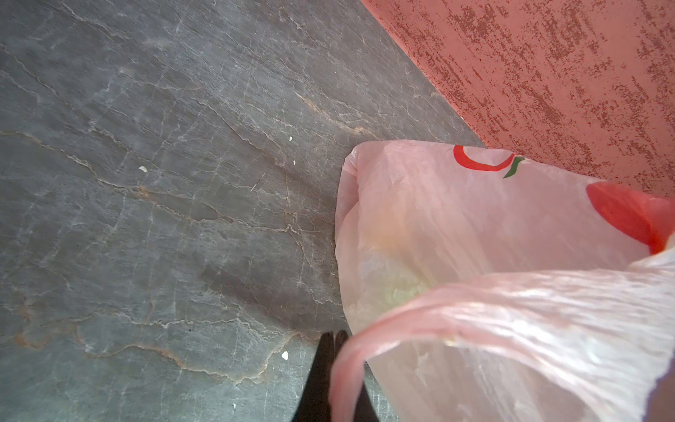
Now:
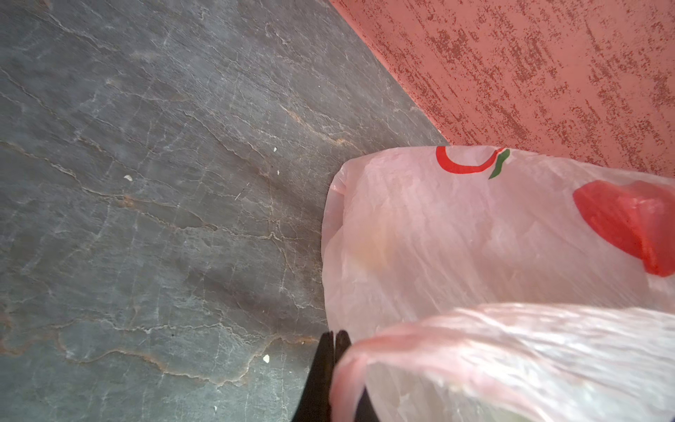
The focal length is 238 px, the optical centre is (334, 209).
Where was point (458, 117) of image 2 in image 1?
[482, 102]
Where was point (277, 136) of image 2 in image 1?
[293, 124]
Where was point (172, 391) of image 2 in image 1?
[190, 387]
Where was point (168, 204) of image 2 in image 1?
[184, 195]
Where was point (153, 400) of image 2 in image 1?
[171, 396]
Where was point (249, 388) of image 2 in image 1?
[268, 385]
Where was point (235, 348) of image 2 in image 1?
[253, 344]
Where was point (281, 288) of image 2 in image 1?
[299, 283]
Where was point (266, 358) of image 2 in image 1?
[285, 355]
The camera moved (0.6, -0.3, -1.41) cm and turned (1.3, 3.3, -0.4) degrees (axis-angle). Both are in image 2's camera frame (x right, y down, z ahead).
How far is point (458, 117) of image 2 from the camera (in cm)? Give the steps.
In image 1: (482, 102)
Lens distortion: small
Without the rotation = (482, 102) rotated by (-1.3, -3.3, 0.4) degrees = (463, 113)
Shift in x = 463 − 458 = 5 px, too small to triangulate
Depth by eye ≈ 58.3 cm
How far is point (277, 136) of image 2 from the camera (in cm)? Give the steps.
In image 1: (293, 124)
Lens distortion: small
Without the rotation = (293, 124) rotated by (-1.3, -3.3, 0.4) degrees = (280, 129)
Shift in y = 129 − 136 = -7 px, too small to triangulate
Depth by eye ≈ 30.3 cm
